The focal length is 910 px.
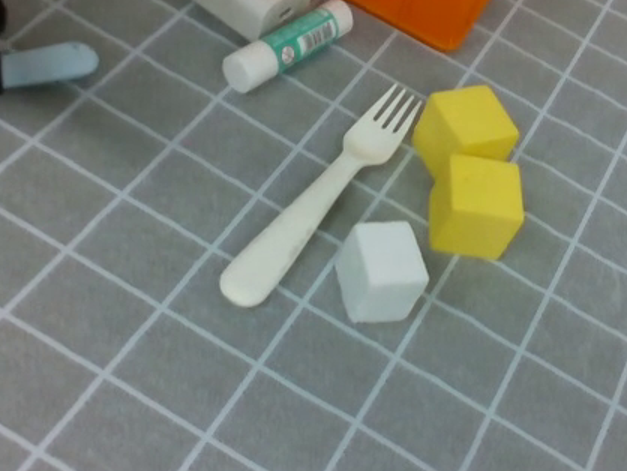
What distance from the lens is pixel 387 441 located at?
372 mm

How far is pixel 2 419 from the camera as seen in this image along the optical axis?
34.5 centimetres

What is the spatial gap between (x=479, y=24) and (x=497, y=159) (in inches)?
5.08

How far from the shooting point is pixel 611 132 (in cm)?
51.6

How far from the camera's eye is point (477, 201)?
16.25 inches

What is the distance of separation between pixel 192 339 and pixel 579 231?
211 millimetres

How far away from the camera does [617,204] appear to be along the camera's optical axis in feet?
1.584

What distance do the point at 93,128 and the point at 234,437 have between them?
16.6cm

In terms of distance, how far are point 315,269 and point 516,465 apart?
124mm

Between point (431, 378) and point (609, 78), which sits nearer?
point (431, 378)

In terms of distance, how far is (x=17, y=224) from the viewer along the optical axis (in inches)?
15.54

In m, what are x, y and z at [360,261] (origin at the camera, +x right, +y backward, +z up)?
(0.020, -0.383, -0.011)

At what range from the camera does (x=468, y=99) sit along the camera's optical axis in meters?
0.451

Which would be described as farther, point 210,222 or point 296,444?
point 210,222

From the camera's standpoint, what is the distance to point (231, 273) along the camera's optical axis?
39.4 cm

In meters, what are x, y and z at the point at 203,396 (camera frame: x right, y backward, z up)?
(-0.044, -0.366, -0.065)

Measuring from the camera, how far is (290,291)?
0.405 m

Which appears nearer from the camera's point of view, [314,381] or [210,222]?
[314,381]

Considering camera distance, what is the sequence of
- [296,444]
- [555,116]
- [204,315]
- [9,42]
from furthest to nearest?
[555,116] → [9,42] → [204,315] → [296,444]

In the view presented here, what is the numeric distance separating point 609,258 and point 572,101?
111mm

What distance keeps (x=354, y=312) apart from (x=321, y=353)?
0.076 feet

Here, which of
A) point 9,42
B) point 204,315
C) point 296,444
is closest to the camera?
point 296,444

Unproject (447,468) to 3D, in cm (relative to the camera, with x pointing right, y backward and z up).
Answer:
(5.5, -37.0, -9.6)
